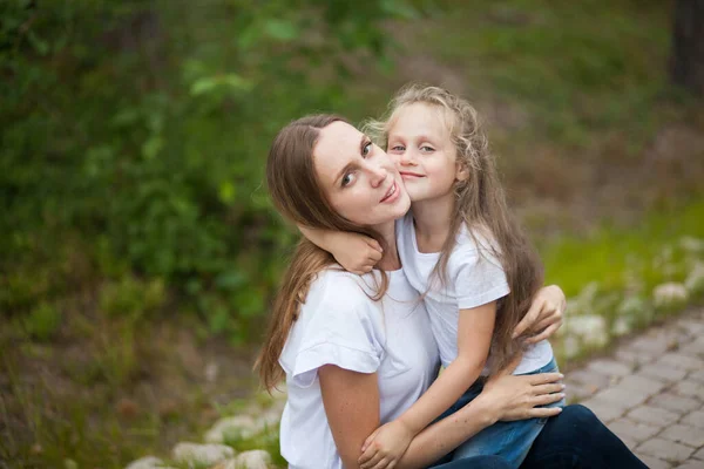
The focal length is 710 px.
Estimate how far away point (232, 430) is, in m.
3.777
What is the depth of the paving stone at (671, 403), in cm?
343.0
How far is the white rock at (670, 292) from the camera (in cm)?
449.2
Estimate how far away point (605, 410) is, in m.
3.427
